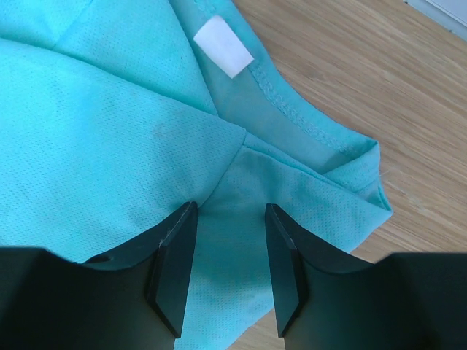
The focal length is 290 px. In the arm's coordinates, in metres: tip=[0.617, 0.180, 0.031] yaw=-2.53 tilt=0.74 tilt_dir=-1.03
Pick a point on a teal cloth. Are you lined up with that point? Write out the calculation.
Teal cloth: pixel (124, 127)
Spot straight below the gripper: (229, 208)
Gap right in the picture ≈ -0.051 m
Gap up in the picture ≈ 0.042 m
Picture right, in the arm's axes = (cos(yaw), sin(yaw)) = (cos(-2.53), sin(-2.53)) = (-0.819, -0.574)
Picture up, in the arm's axes = (-sin(yaw), cos(yaw)) = (0.574, -0.819)
Move = gap right × picture right + gap up × picture up = -0.051 × (-0.819, -0.574) + 0.042 × (0.574, -0.819) = (0.066, -0.005) m
Target = tip + move = (0.617, 0.180) + (0.066, -0.005) = (0.683, 0.175) m
Distance to move = √(0.066² + (-0.005)²) = 0.066 m
Lined up (within 0.02 m)? 0.066 ≥ 0.02, so no
